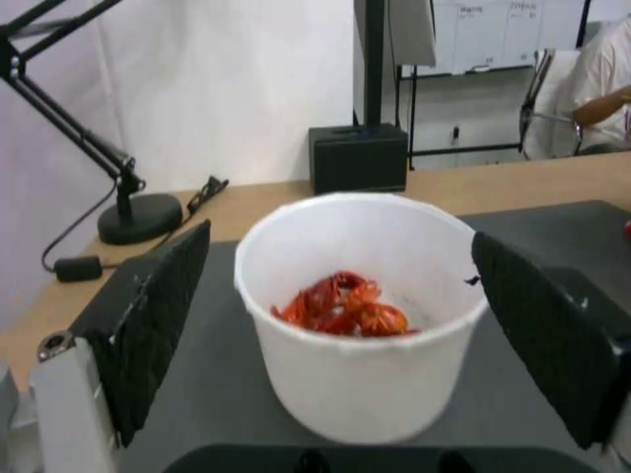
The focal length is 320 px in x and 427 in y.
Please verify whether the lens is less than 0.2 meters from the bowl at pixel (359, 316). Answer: No
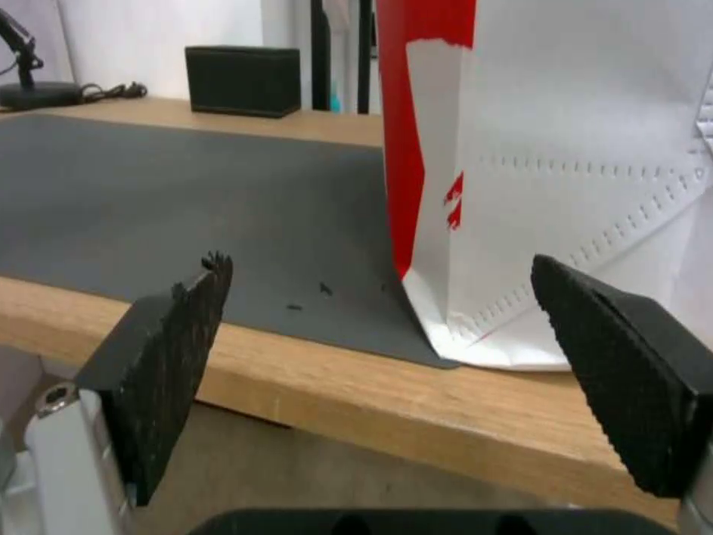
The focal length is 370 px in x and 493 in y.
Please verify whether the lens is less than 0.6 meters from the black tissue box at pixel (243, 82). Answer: No
